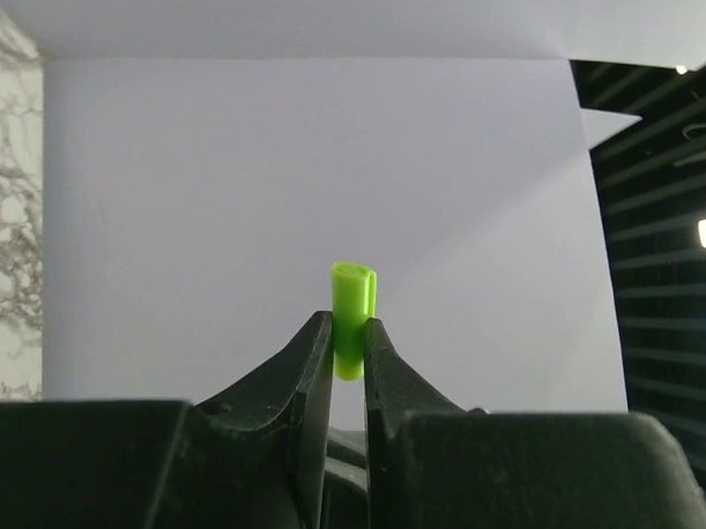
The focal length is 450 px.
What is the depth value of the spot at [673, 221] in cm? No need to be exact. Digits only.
209
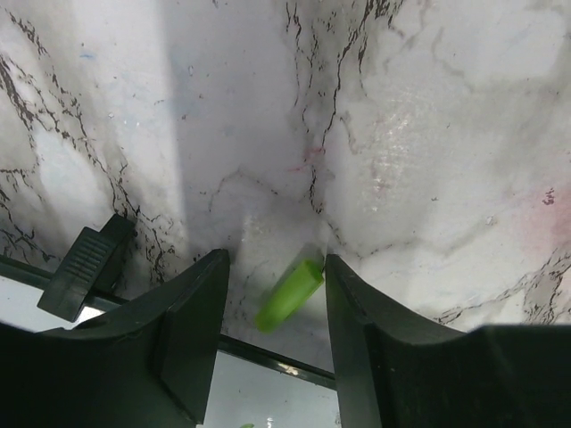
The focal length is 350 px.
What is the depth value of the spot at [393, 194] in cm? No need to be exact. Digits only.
13
